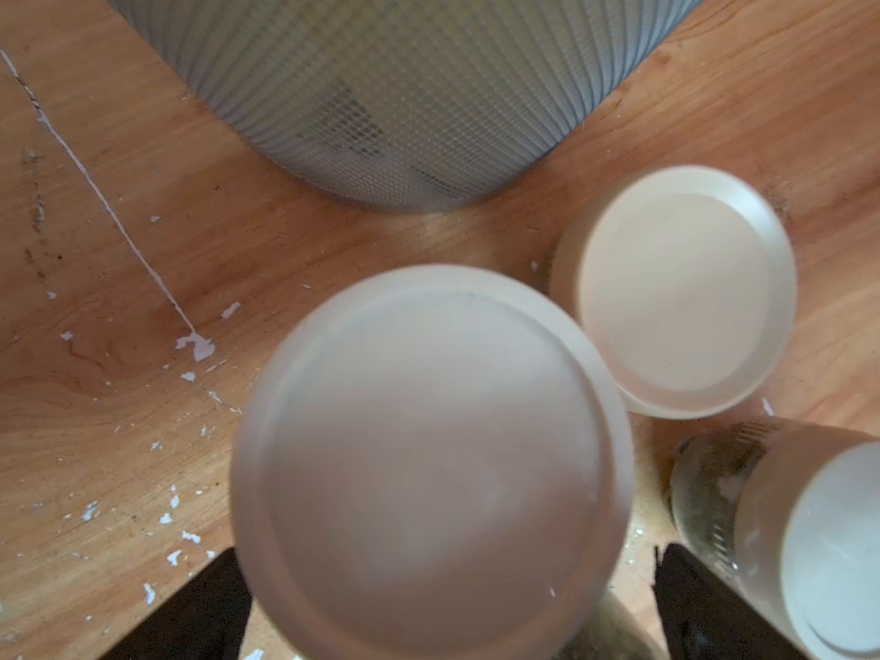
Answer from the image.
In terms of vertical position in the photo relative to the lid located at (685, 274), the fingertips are further down.
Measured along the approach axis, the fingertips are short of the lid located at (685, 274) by 7.0 cm.
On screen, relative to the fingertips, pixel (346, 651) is lower.
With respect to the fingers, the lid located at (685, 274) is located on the right.
